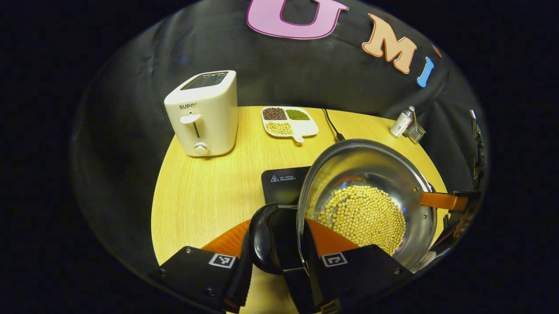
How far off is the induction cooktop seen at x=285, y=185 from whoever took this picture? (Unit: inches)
Roughly 8.4 inches.
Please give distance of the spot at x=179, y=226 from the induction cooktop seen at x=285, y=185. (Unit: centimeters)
They're about 20.2 centimeters apart.
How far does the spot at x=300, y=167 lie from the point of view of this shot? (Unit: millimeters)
The spot at x=300, y=167 sits about 239 millimeters away.
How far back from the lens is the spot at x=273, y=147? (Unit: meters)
Estimated at 0.321 meters.
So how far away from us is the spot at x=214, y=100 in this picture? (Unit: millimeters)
180 millimeters, roughly.
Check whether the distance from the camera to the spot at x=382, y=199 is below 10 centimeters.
no
